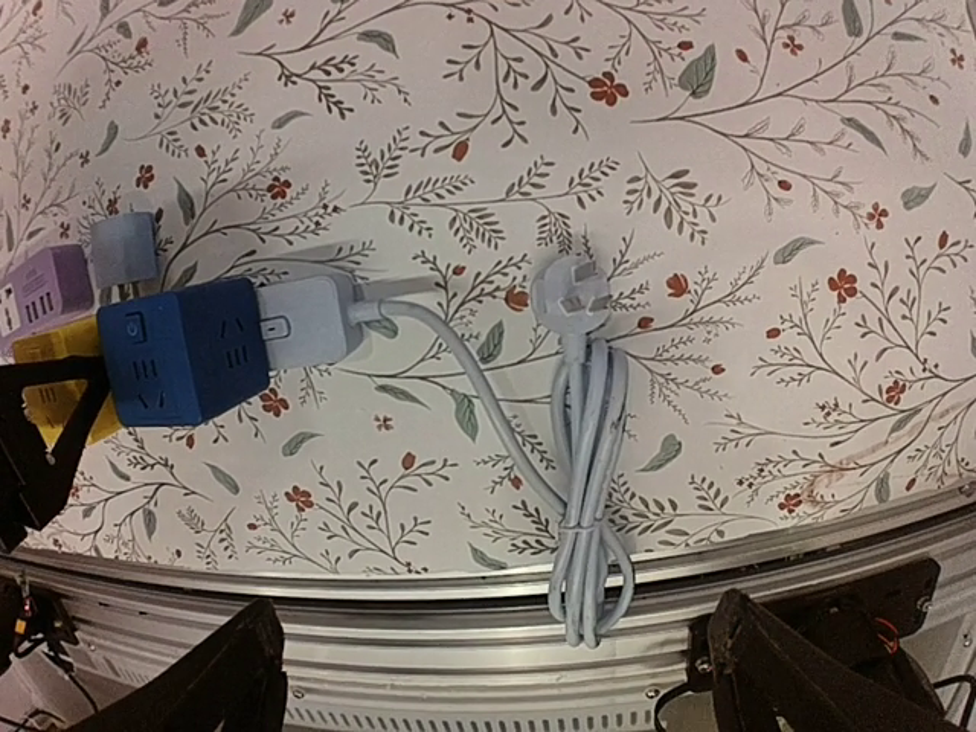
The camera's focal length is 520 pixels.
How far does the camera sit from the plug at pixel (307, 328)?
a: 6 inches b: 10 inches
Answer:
b
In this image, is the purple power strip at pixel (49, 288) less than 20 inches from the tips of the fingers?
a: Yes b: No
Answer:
a
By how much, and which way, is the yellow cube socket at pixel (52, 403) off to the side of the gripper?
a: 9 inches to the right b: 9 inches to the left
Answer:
b
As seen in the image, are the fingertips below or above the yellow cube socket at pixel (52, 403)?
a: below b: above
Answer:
a
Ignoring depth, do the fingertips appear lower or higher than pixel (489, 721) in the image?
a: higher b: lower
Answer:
a
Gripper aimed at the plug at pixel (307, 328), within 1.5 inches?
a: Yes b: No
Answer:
b
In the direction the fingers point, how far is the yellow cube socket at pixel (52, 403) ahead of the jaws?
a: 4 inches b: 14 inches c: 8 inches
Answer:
a
